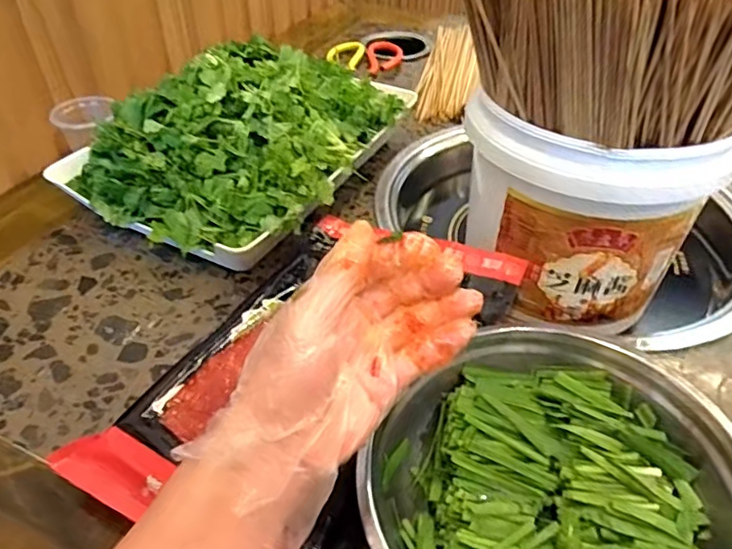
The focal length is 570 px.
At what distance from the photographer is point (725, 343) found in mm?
451

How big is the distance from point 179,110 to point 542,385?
1.213 ft

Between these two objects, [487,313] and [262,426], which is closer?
[262,426]

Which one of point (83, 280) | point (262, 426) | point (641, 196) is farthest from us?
point (83, 280)

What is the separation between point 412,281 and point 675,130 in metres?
0.216

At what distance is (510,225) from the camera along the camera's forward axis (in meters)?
0.460

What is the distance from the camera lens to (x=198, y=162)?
0.480 m

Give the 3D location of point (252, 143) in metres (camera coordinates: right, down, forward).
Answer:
(-0.099, -0.114, 0.494)

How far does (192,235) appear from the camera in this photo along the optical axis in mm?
479

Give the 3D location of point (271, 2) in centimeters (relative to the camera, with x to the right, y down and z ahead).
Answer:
(-14.6, -42.0, 87.5)

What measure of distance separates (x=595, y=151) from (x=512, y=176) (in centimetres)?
7.0

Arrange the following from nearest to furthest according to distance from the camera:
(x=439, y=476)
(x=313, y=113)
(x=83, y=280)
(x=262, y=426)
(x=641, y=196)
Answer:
(x=262, y=426) < (x=439, y=476) < (x=641, y=196) < (x=83, y=280) < (x=313, y=113)

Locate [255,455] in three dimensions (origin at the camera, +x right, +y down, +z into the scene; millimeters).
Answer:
(-47, 77, 241)

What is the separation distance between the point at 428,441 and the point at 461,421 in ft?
0.104

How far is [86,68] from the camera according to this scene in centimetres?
62.4

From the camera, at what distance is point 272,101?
517 mm

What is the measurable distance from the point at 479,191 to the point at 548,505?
10.37 inches

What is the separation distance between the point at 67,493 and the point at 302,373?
20.7 centimetres

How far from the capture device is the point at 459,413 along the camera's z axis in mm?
354

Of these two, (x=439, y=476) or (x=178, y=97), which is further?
(x=178, y=97)

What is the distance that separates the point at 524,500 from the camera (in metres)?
0.328

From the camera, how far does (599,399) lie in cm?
36.8

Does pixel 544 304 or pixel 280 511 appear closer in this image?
pixel 280 511
